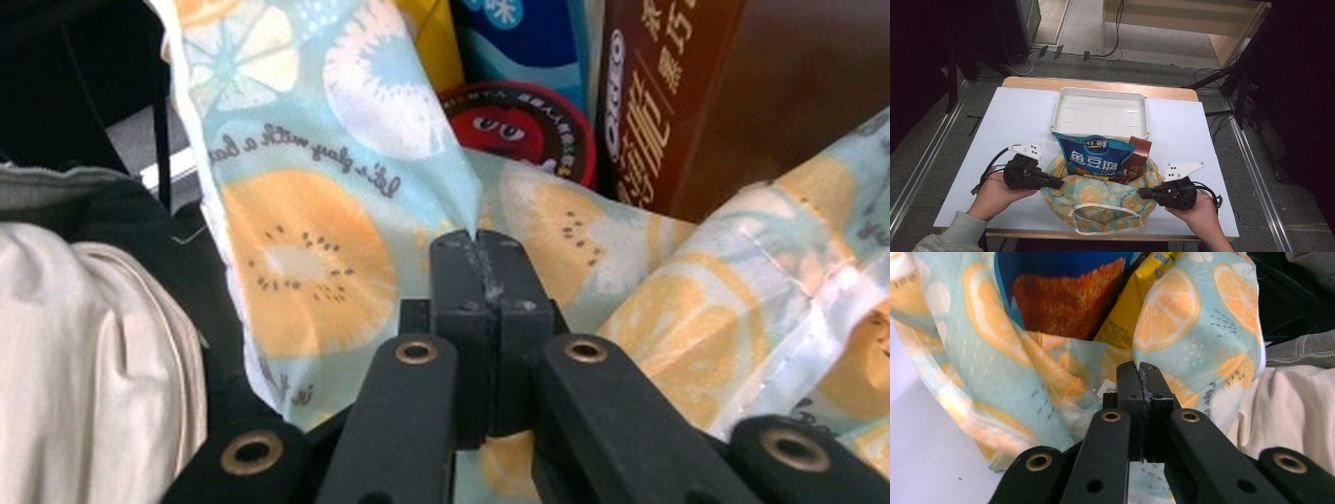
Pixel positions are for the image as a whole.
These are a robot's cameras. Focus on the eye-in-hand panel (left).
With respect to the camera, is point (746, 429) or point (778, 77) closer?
point (746, 429)

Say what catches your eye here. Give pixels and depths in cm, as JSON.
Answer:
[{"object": "red round lid", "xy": [520, 125], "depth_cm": 14.9}, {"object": "brown box", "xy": [693, 86], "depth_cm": 10.7}]

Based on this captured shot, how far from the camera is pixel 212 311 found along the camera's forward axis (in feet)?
0.951

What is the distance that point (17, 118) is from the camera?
1.273 feet

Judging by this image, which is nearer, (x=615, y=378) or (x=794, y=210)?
(x=615, y=378)

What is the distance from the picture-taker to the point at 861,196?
0.091 m

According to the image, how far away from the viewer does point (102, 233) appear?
332 millimetres

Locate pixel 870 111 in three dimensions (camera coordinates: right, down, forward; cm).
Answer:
(8.7, -2.9, 10.2)

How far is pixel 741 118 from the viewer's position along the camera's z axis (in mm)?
109

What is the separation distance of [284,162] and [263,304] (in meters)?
0.035

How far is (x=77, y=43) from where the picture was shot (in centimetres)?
40.8

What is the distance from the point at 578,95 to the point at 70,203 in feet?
1.159

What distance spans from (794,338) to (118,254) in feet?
1.123

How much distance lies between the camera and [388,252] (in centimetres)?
11.6

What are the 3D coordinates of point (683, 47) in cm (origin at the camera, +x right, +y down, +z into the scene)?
(5.1, -4.4, 10.7)

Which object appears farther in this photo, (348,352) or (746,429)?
(348,352)

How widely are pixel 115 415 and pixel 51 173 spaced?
0.192 meters

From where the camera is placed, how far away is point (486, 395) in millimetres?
83
